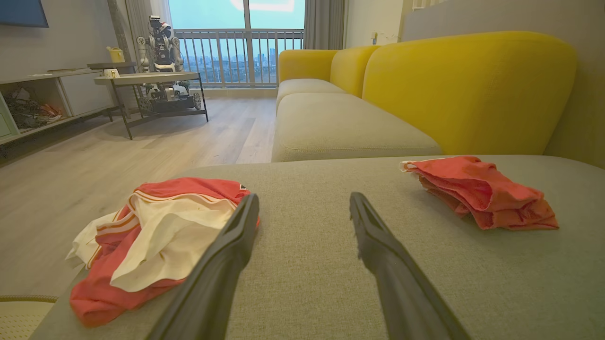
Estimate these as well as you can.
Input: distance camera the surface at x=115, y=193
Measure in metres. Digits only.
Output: 1.139
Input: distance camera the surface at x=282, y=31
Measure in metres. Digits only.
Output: 3.598
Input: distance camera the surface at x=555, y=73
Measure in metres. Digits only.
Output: 0.619
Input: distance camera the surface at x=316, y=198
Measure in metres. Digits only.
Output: 0.378
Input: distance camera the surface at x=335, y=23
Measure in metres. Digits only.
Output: 3.360
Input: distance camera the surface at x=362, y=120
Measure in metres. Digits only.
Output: 0.933
